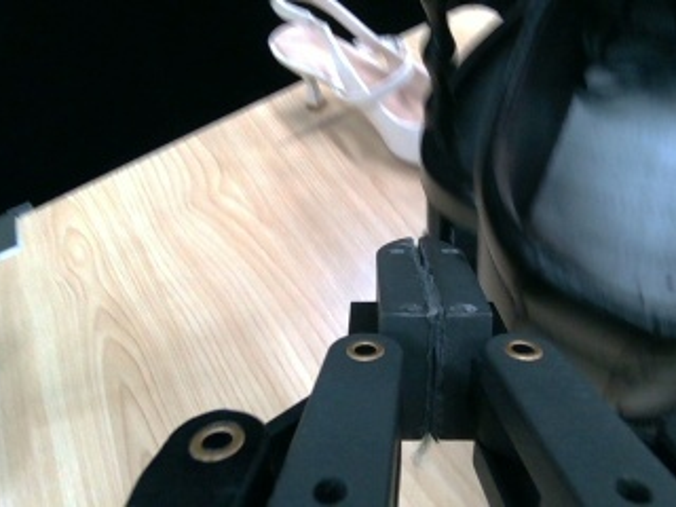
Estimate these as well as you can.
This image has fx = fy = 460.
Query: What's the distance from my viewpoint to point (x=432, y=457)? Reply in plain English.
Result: Point (x=432, y=457) appears at a camera distance of 23.8 centimetres.
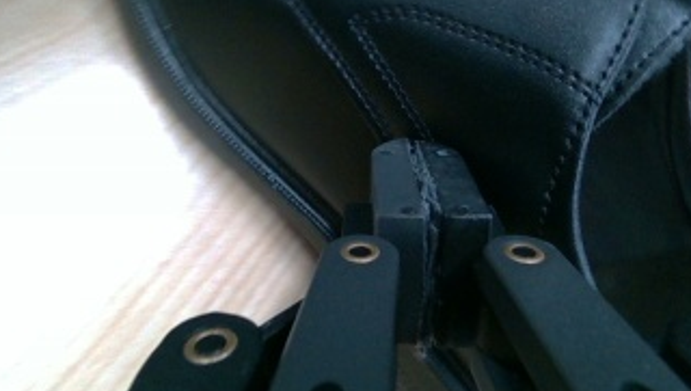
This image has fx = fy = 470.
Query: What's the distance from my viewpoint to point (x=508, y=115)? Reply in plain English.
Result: Point (x=508, y=115) appears at a camera distance of 9.8 centimetres.
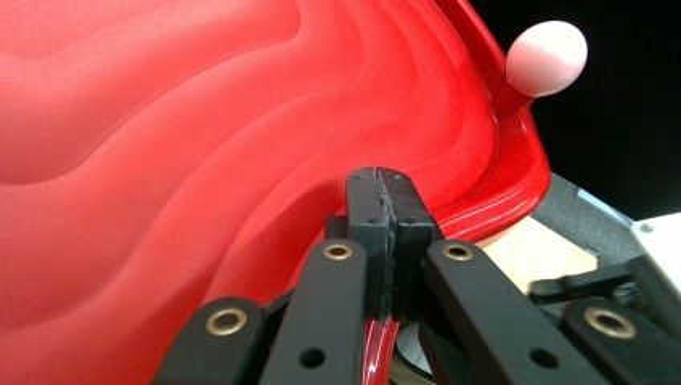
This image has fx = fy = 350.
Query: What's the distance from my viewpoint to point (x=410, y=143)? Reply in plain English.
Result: Point (x=410, y=143) appears at a camera distance of 13.8 centimetres.
